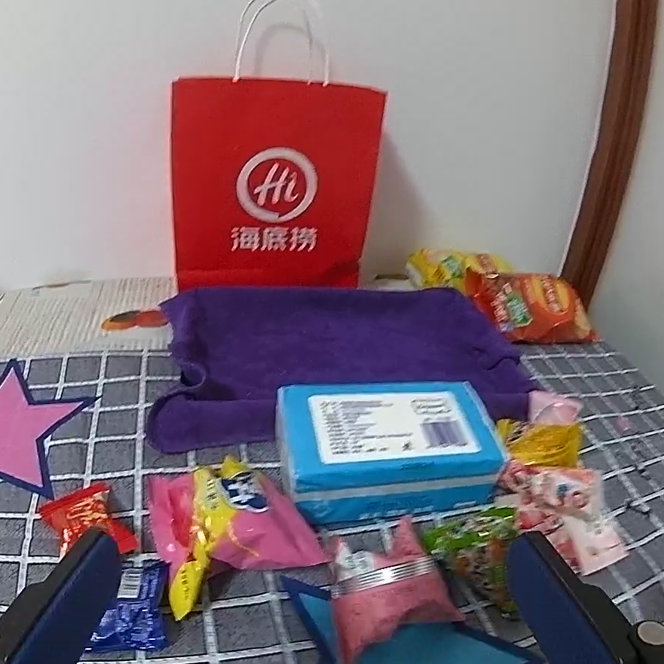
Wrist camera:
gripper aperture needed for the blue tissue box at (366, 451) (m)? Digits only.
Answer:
0.10
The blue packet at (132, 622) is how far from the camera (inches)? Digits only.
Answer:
9
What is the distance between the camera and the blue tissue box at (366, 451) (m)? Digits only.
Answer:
0.30
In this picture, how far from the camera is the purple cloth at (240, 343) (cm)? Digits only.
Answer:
48
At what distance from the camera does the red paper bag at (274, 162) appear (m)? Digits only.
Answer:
0.44
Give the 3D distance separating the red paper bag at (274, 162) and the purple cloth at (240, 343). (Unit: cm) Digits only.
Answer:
20
